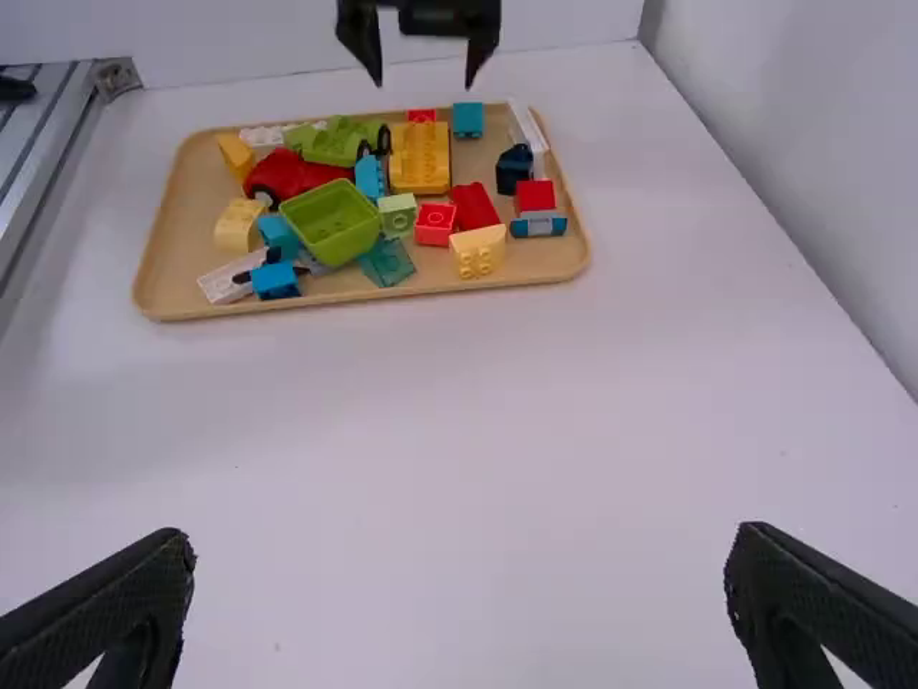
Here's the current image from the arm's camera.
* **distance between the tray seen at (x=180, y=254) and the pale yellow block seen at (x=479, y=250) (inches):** 10.5
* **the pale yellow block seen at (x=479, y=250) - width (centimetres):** 4.4
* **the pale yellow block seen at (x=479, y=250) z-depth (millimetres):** 450
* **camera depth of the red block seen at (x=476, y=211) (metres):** 0.485
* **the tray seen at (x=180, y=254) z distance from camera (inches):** 19.4
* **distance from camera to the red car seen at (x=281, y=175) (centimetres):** 51.3
